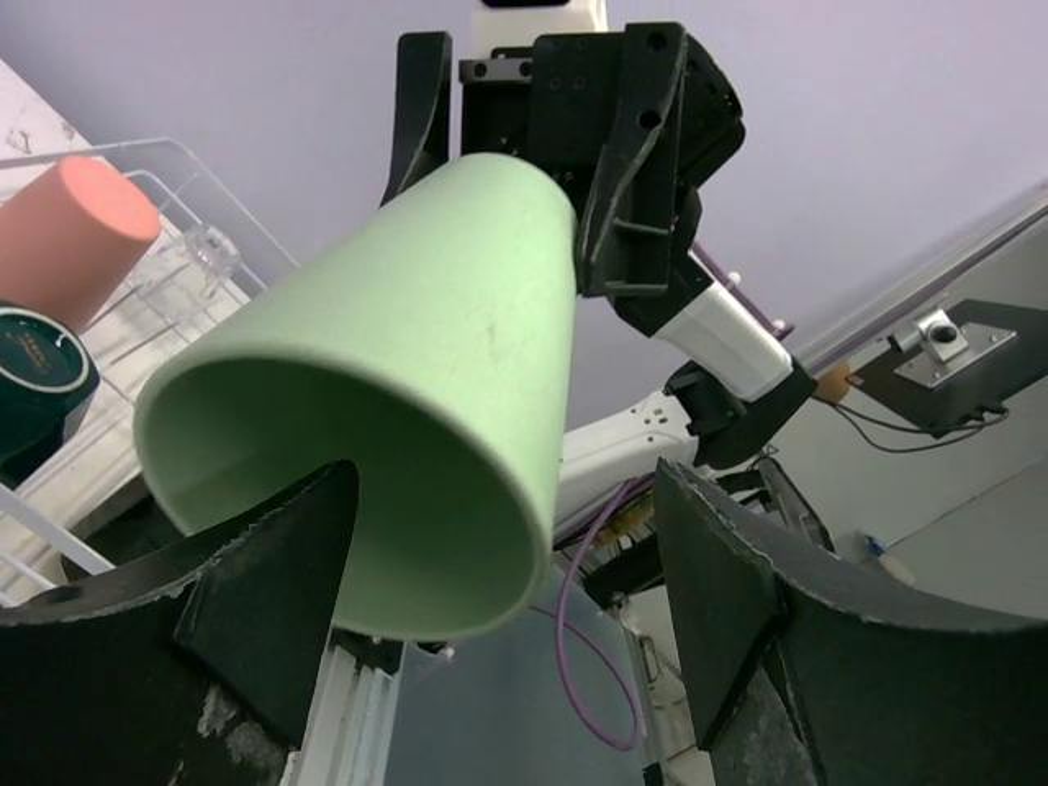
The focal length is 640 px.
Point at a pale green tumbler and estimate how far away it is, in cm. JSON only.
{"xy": [410, 356], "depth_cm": 10.7}
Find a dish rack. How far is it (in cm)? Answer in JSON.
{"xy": [172, 298], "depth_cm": 56.2}
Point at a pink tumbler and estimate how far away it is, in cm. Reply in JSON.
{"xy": [77, 228], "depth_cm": 34.9}
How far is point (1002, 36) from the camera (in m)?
0.717
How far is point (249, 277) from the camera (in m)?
0.778
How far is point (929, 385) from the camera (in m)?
0.814
